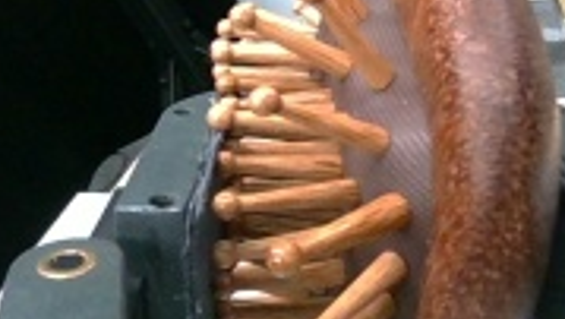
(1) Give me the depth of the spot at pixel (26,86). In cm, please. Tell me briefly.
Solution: Close to 142 centimetres.
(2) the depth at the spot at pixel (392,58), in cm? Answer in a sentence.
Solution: It's roughly 9 centimetres from the lens.
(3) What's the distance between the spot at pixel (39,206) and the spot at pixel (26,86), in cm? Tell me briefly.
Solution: Looks like 25 centimetres.
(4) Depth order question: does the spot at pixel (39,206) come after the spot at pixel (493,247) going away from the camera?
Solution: yes
